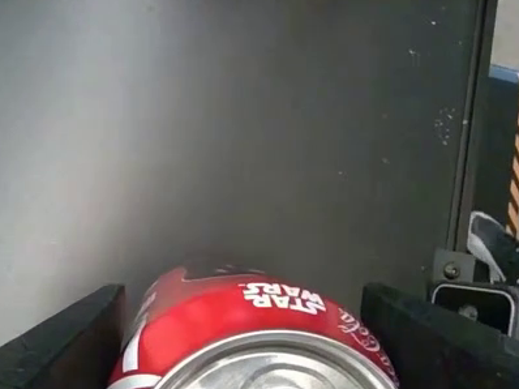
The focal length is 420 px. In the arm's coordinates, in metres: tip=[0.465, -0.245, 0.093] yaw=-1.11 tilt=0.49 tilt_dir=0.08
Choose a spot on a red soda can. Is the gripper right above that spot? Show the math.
Red soda can: pixel (241, 321)
Spot straight below the gripper: (244, 306)
Gap right in the image ≈ -0.011 m
Gap up in the image ≈ 0.000 m
Image right, in the arm's axes = (cos(yaw), sin(yaw)) = (cos(-1.11), sin(-1.11)) = (0.445, -0.896)
Image up, in the arm's axes = (-sin(yaw), cos(yaw)) = (0.896, 0.445)
Move = gap right × image right + gap up × image up = -0.011 × (0.445, -0.896) + 0.000 × (0.896, 0.445) = (-0.005, 0.010) m
Goal = tip + move = (0.465, -0.245) + (-0.005, 0.010) = (0.460, -0.235) m
Length of the move = √((-0.005)² + 0.010²) = 0.011 m
Lined up (within 0.02 m)? 0.011 < 0.02, so yes
